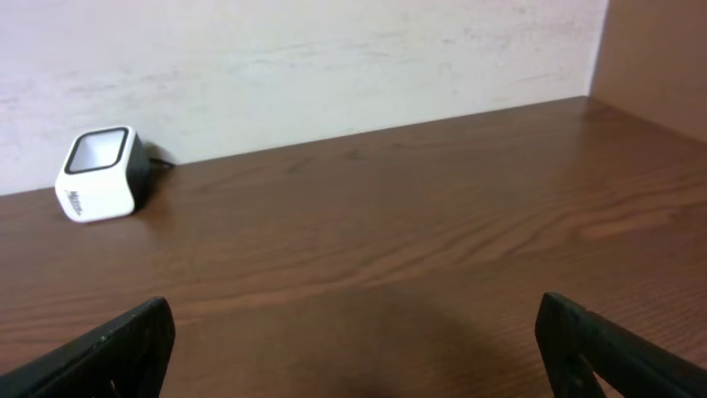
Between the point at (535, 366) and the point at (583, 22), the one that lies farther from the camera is the point at (583, 22).
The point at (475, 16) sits 20.8 inches from the camera.
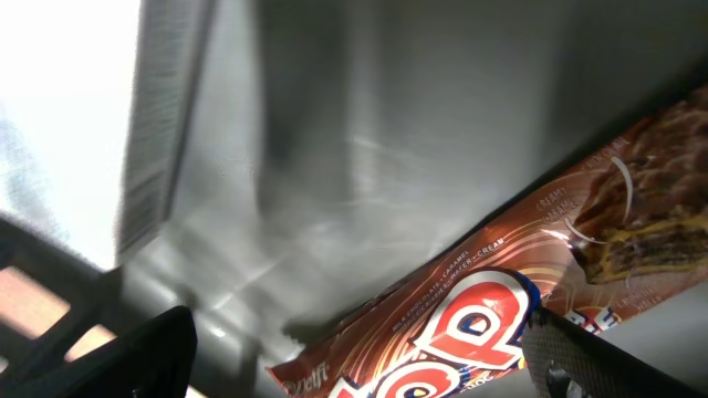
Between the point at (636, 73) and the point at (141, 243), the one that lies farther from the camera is the point at (141, 243).
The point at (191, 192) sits 4.6 inches from the camera.
